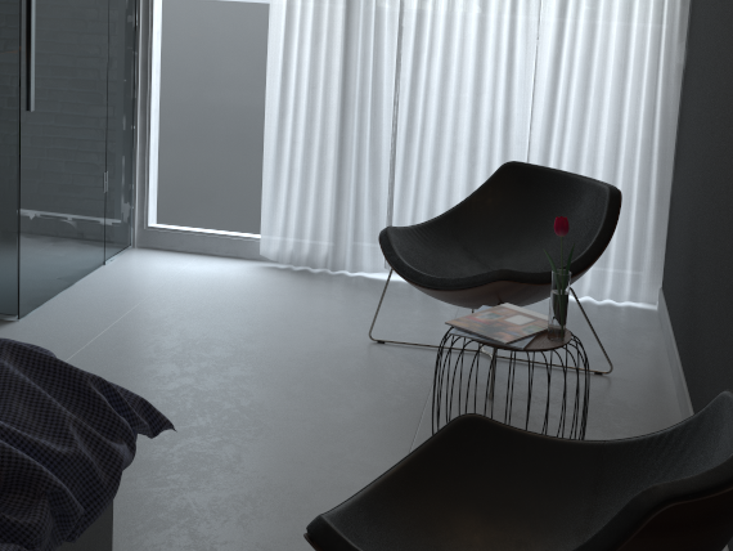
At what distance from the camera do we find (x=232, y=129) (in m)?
5.42

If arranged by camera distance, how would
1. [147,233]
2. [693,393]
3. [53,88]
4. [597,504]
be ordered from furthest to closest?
1. [147,233]
2. [53,88]
3. [693,393]
4. [597,504]

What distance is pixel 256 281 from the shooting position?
5.18 metres

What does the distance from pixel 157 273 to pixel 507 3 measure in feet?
6.54

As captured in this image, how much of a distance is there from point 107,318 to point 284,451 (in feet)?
4.46

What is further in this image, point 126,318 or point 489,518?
point 126,318

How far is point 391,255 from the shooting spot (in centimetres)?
425

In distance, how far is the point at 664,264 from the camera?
5.10 m

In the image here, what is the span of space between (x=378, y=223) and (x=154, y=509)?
2.41m

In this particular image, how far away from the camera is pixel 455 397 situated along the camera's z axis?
4.02 metres

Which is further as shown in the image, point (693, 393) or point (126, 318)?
point (126, 318)

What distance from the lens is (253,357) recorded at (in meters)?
4.26

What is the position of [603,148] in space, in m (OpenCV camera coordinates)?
(1.05, -0.56, 5.04)

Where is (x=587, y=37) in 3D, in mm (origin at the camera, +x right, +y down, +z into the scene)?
(955, -1024, 4864)

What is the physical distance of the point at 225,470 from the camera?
11.1 ft

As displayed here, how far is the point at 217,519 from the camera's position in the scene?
3.10m

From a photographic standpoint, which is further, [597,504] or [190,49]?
[190,49]

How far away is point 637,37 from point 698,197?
3.71 ft

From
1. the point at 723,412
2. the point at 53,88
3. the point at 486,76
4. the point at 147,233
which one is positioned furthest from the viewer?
the point at 147,233

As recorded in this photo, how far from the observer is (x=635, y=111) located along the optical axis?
492 cm

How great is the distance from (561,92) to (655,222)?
70 cm

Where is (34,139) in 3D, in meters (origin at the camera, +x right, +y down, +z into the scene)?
(-1.30, -0.53, 4.38)

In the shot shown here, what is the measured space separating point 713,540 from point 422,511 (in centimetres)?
72
